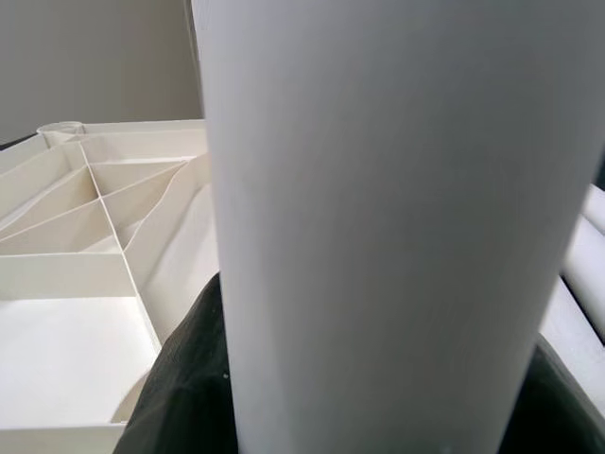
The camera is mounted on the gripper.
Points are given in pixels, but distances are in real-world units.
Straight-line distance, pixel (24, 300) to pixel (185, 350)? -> I'd say 8.9 inches.
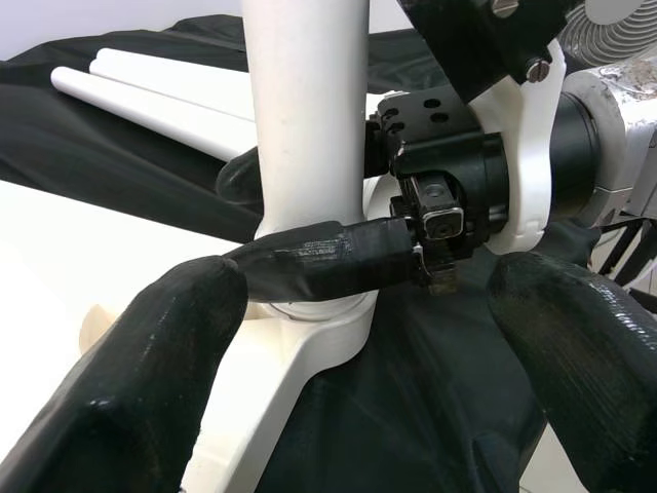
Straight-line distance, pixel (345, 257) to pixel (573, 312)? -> I'd say 2.7 inches.
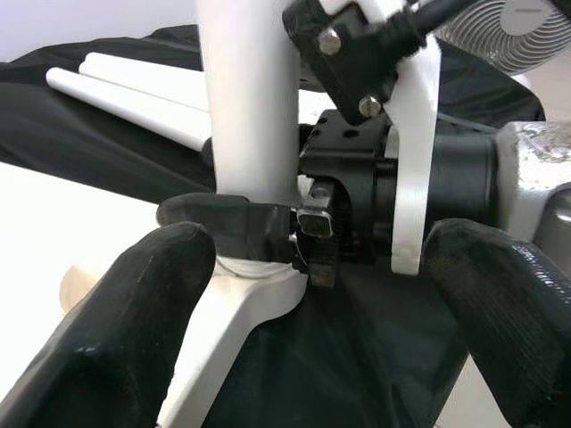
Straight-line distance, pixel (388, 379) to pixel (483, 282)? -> I'd say 4.6 inches.
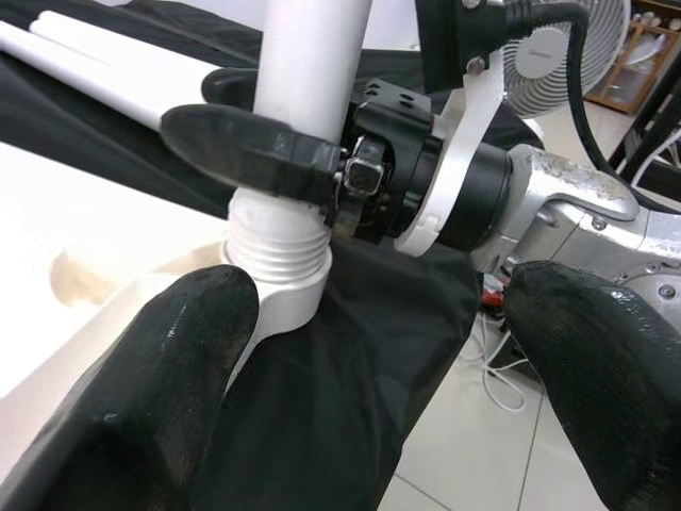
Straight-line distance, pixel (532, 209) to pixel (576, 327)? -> I'd say 4.0 inches.
